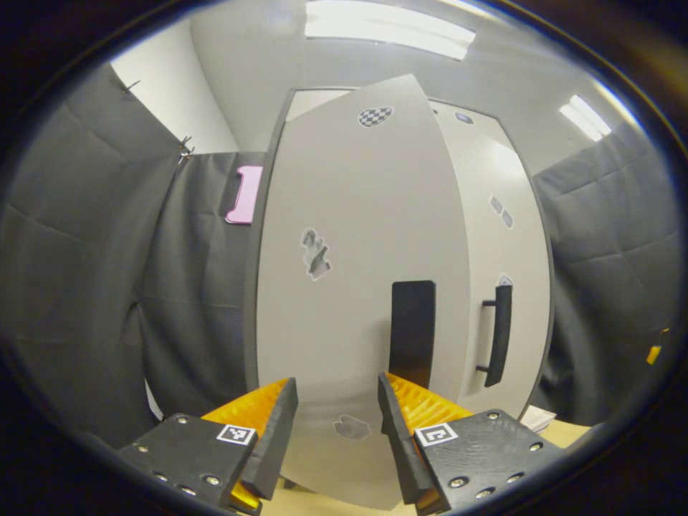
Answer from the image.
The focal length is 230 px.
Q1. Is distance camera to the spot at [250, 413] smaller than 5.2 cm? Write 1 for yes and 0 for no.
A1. 0

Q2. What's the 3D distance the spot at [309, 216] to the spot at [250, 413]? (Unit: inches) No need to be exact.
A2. roughly 9 in

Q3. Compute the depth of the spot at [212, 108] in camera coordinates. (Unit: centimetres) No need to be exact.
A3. Roughly 154 cm.

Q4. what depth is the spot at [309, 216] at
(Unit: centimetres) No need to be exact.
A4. The spot at [309, 216] sits about 26 cm away.

